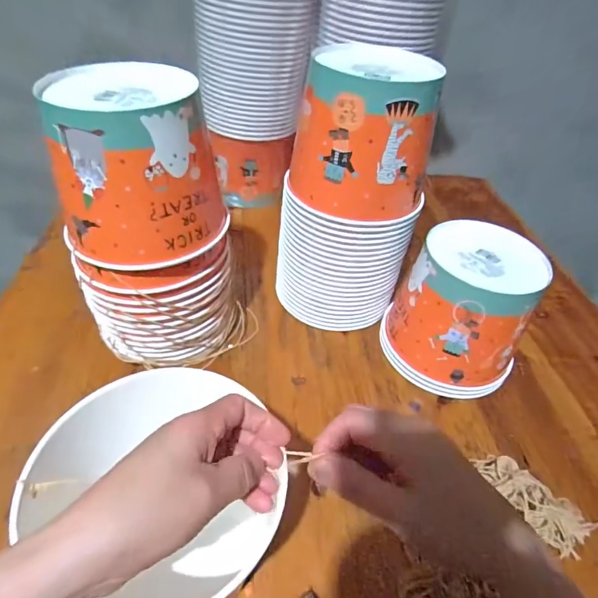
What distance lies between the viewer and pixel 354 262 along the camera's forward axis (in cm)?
50.9

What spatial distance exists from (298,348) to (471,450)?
226 millimetres

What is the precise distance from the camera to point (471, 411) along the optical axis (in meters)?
0.472

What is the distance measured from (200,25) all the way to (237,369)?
1.581 feet

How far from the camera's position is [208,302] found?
0.455 meters

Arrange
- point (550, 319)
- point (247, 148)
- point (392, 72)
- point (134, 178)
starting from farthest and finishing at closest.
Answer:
point (247, 148)
point (550, 319)
point (392, 72)
point (134, 178)

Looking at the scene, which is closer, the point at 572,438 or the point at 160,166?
the point at 160,166

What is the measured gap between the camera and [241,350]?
20.14 inches

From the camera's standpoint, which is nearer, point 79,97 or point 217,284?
point 79,97

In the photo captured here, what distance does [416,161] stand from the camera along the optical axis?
1.380 feet

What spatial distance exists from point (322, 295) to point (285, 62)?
0.338m

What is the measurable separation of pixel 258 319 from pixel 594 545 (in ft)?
1.382

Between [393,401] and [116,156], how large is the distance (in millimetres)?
377

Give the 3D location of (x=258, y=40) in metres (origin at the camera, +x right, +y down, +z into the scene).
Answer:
(-0.057, -0.359, 0.574)

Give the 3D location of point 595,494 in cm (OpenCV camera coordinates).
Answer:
(30.0, 19.8, 41.3)

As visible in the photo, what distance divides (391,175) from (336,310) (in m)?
0.192

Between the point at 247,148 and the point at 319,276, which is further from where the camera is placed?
the point at 247,148

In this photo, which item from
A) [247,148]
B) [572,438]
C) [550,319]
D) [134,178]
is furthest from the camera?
[247,148]

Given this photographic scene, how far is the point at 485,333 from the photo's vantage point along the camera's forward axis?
0.429 m

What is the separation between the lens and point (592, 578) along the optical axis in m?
0.361

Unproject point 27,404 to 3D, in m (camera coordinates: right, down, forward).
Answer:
(-0.293, 0.114, 0.436)

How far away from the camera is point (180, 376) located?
12.42 inches

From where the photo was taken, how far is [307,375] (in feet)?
1.614
